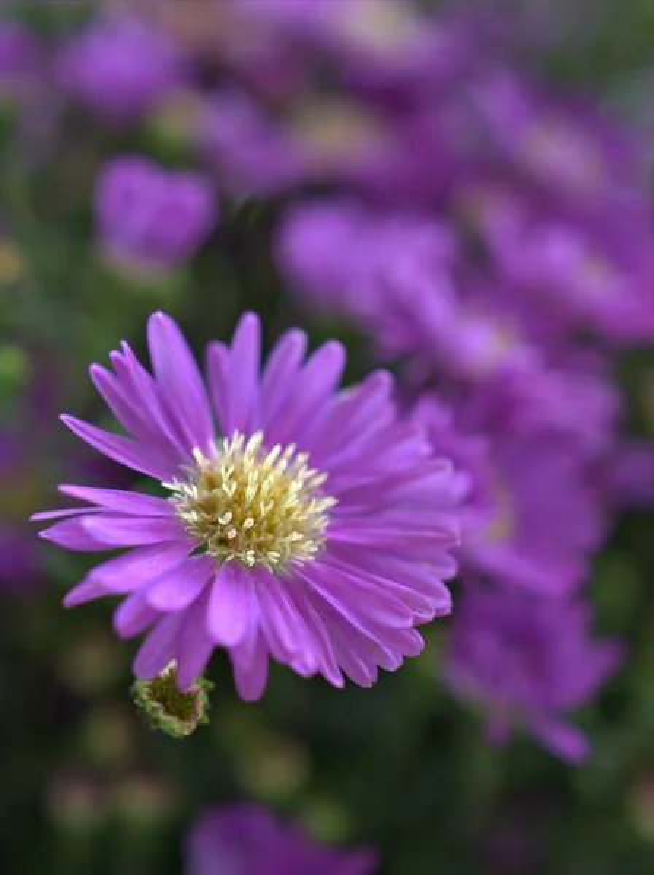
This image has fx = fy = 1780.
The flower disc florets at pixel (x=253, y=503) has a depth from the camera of 14.4 cm.
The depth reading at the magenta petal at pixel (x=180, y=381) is 13.5 cm.
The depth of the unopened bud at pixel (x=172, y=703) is 12.2 cm.
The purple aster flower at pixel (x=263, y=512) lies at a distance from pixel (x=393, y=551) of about 1.5 cm.
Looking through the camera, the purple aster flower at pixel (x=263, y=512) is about 14.4 cm away.
